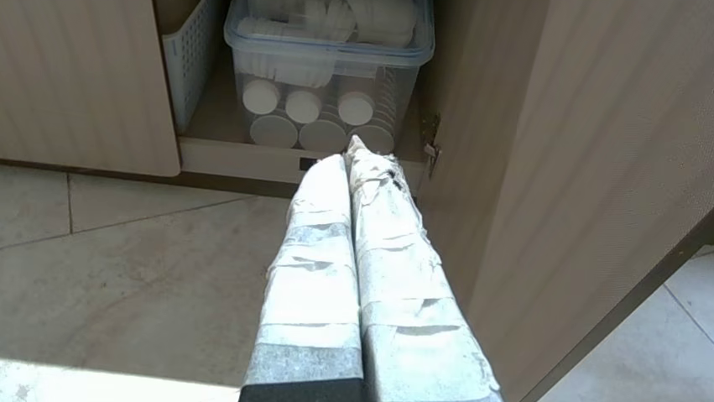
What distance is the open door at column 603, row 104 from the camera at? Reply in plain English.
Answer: The camera is separated from the open door at column 603, row 104 by 394 mm.
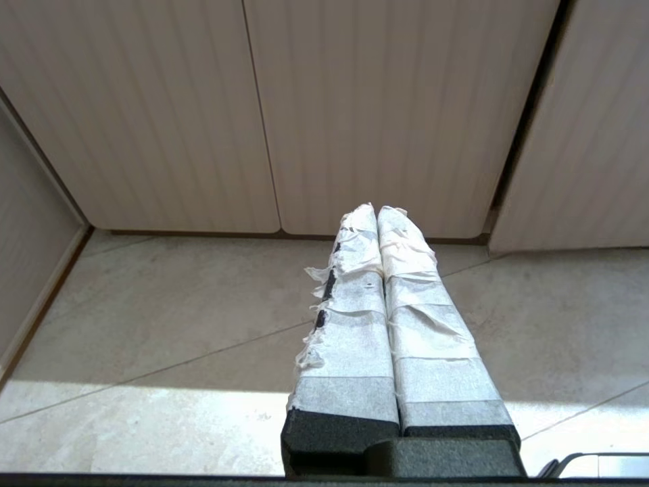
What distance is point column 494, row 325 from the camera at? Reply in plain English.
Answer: The camera is separated from point column 494, row 325 by 847 mm.
